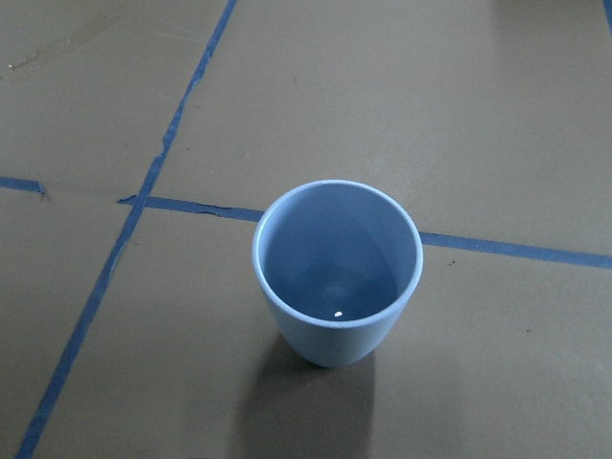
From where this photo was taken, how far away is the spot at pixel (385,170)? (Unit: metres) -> 0.362 m
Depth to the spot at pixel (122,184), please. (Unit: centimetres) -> 36.0 cm
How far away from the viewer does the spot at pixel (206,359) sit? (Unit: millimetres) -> 284 mm
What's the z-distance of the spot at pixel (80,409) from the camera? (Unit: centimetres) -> 26.9 cm
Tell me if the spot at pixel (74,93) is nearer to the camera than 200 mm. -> No
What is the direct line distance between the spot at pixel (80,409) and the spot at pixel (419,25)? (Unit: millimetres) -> 453 mm
